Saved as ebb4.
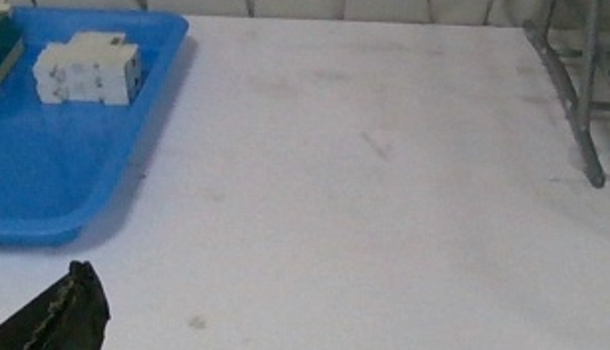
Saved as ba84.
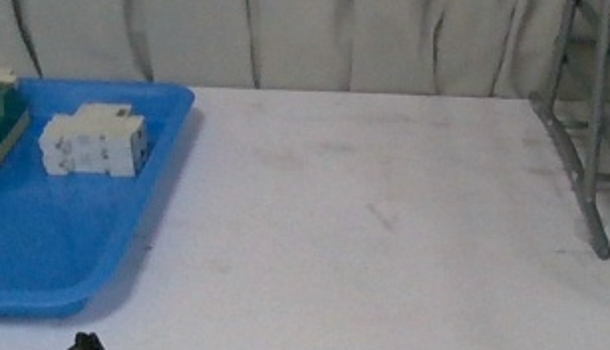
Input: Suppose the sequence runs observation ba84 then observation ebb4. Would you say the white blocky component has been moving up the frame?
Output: yes
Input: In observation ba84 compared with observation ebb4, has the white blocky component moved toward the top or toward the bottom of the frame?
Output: toward the bottom
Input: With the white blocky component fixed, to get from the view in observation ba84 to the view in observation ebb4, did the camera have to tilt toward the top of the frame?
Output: no
